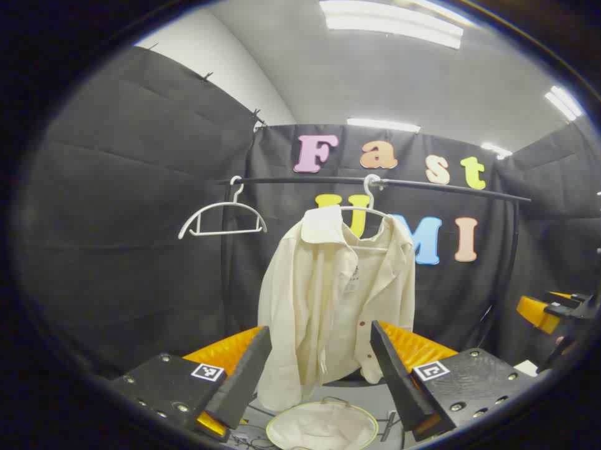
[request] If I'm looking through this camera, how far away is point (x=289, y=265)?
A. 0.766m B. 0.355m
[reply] B
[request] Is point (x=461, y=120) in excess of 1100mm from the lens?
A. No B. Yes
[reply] B
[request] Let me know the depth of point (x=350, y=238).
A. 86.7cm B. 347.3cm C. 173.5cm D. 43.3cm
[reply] D
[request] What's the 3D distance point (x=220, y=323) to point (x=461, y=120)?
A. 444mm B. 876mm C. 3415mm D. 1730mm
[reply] C
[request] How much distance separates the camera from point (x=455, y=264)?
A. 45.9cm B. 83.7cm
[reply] B
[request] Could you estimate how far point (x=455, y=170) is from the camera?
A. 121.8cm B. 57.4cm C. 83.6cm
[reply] C
